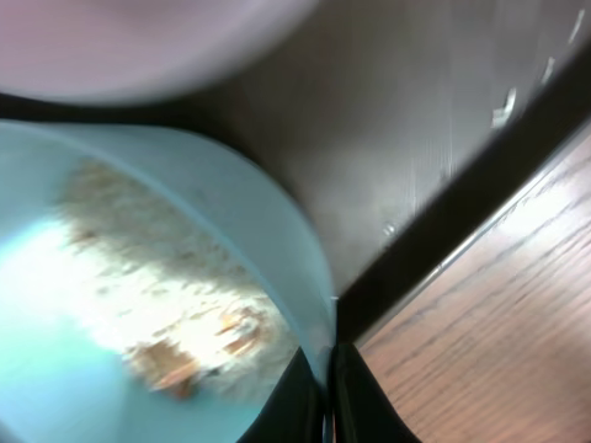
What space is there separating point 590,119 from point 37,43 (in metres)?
0.163

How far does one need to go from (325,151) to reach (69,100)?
0.077 m

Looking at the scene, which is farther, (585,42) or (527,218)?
(527,218)

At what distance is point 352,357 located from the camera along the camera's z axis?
0.269 feet

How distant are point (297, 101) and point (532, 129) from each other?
74mm

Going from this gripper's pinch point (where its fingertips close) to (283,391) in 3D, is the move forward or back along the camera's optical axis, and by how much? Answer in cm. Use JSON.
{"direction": "back", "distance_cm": 2.7}

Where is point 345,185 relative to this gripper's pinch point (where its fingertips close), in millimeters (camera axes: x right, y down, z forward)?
(11, -46, 38)

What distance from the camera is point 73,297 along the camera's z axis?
13.8 centimetres

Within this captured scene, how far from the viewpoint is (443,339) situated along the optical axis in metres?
0.161

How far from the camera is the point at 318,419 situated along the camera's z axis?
7.2 centimetres

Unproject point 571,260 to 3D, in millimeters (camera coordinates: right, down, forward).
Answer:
(103, 15, 142)

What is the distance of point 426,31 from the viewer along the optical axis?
0.112 meters

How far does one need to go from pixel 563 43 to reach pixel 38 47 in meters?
0.147

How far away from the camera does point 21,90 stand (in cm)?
11.8

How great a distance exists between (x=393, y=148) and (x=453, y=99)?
2.3 centimetres

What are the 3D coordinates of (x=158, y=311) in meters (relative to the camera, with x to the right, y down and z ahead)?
(-0.047, 0.031, 0.142)

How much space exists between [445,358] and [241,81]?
0.447 ft

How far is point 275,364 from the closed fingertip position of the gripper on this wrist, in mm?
47

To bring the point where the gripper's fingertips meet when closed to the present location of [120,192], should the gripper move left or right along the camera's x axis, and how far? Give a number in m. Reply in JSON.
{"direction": "left", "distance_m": 0.058}

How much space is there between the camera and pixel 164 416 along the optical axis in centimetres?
14.1

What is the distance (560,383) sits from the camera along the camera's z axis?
0.169 m

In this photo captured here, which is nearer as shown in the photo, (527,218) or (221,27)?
(221,27)

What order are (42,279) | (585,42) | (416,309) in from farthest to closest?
(416,309), (42,279), (585,42)

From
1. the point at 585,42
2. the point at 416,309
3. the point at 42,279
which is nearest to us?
the point at 585,42

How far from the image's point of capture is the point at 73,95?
119mm

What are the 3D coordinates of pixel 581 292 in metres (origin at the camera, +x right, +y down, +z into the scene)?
(0.112, 0.028, 0.148)

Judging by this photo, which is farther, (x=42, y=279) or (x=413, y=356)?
(x=413, y=356)
